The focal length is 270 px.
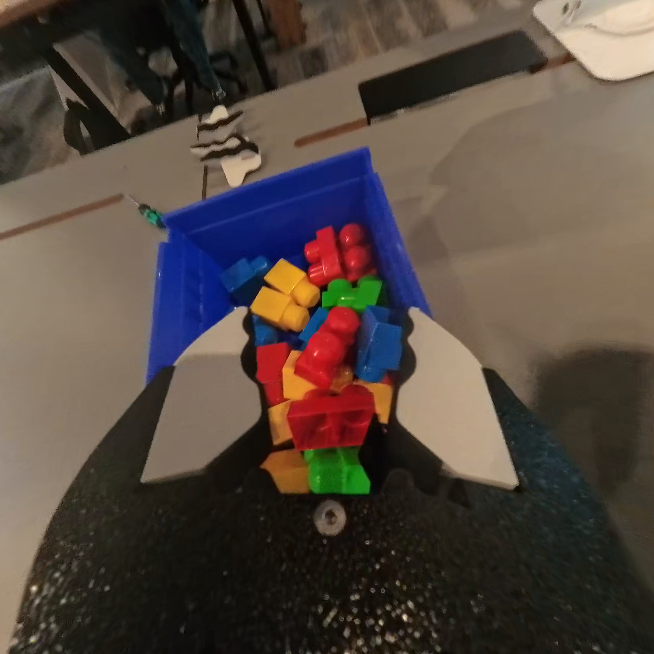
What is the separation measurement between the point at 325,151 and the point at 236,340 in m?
0.414

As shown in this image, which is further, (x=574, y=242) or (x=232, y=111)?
(x=232, y=111)

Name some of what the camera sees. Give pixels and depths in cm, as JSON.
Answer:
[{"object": "blue bin", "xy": [269, 216], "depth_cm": 29.1}]

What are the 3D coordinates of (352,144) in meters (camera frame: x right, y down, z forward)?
(0.038, -0.270, 0.406)

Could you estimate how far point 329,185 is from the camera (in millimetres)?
271

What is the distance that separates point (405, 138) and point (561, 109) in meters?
0.189

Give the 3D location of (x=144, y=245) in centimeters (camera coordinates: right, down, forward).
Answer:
(-27.8, -12.5, 42.0)

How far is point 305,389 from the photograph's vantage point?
0.759ft

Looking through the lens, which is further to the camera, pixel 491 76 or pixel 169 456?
pixel 491 76

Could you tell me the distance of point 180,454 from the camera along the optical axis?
2.50 inches

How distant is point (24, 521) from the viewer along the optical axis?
0.952 ft

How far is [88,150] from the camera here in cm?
161.3

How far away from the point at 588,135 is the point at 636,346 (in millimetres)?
262

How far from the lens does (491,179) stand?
0.330 metres

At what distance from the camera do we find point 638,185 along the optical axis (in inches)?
11.24

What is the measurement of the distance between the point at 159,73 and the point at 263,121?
2755 millimetres

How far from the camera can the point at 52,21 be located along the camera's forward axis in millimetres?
1155

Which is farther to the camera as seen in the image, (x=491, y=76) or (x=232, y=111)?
(x=232, y=111)
